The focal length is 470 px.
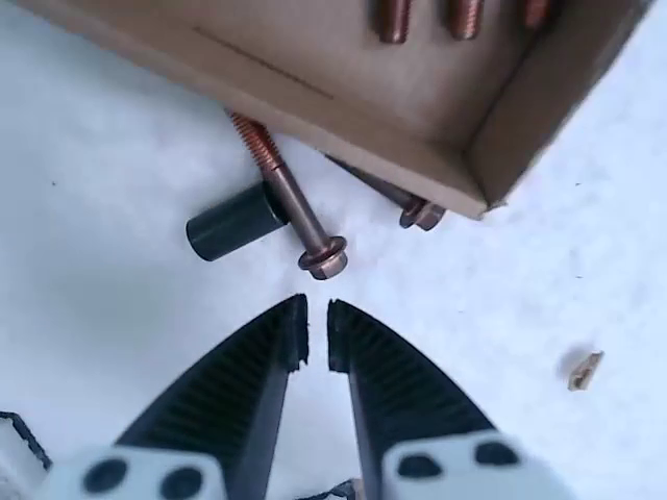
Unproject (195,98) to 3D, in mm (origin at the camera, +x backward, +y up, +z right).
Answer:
(-162, 52, -51)

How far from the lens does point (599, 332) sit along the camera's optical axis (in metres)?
0.206

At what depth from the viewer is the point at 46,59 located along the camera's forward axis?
6.09 inches

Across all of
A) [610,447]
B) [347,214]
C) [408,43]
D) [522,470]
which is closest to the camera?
[522,470]

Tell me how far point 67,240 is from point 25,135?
4.1 cm

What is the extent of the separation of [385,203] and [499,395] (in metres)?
0.112

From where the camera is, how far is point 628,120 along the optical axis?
0.170m

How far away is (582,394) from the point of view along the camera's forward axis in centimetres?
22.3

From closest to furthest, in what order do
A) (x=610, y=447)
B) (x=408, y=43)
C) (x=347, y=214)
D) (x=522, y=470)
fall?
(x=522, y=470)
(x=408, y=43)
(x=347, y=214)
(x=610, y=447)

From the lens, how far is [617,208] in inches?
7.06

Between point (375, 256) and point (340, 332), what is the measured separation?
71 mm

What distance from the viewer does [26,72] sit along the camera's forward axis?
0.156 m

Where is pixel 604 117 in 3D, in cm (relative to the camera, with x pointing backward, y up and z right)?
(-17.0, 4.8, 9.4)

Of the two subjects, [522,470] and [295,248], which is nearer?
[522,470]

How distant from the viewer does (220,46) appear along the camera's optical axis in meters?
0.146

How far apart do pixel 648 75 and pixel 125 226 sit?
0.648ft

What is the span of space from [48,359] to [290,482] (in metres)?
0.132

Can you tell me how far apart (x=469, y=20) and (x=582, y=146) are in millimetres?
64

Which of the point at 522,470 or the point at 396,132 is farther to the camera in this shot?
the point at 396,132

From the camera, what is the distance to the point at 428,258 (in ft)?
0.618

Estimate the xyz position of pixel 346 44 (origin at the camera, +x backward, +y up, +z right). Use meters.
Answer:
(-0.151, 0.066, 0.001)

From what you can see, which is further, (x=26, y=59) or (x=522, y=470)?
(x=26, y=59)

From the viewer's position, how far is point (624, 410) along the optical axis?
0.229 m
